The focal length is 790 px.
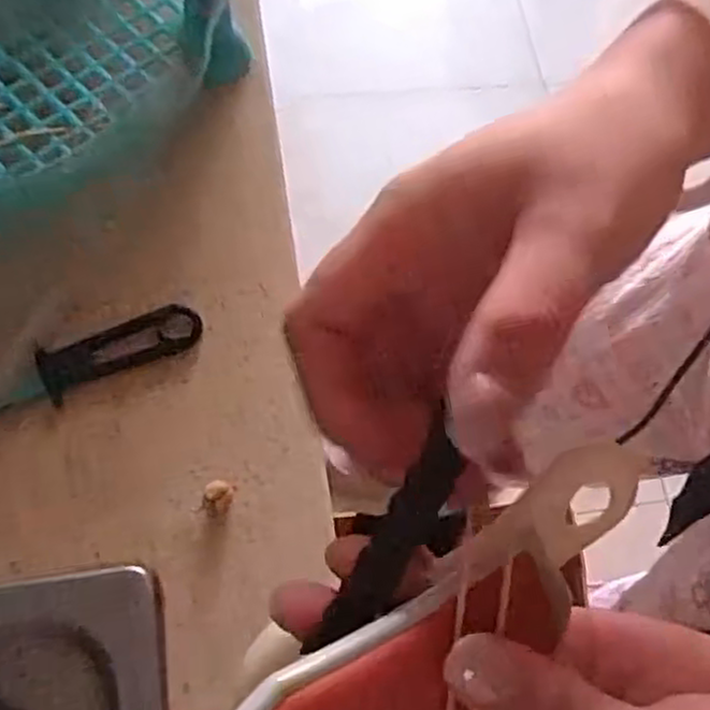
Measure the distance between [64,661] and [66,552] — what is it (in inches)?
1.70

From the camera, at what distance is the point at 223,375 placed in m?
0.367

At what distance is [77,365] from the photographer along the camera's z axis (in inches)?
14.13

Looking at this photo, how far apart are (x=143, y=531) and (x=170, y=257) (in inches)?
5.15

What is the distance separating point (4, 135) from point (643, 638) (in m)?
0.358

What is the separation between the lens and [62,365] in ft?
1.174

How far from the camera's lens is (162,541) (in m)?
0.325

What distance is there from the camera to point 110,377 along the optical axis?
0.358m

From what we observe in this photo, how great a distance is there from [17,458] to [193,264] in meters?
0.117

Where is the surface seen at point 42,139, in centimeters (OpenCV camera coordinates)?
(-15.0, -10.3, 39.4)

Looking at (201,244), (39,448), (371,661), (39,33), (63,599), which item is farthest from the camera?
(39,33)

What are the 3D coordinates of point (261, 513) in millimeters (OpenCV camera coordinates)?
(-40, 68, 338)

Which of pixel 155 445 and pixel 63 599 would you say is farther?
pixel 155 445

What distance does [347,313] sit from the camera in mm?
199

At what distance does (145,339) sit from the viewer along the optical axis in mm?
367

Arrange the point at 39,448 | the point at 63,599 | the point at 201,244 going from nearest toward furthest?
the point at 63,599 < the point at 39,448 < the point at 201,244

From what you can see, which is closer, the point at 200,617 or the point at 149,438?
the point at 200,617

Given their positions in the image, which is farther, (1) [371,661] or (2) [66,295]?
(2) [66,295]

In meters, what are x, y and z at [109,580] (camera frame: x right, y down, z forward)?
(-0.098, 0.090, 0.314)

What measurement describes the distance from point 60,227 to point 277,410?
0.130 m

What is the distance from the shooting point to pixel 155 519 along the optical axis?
0.330 meters

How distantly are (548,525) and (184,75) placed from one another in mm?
320

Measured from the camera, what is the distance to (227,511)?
337 millimetres
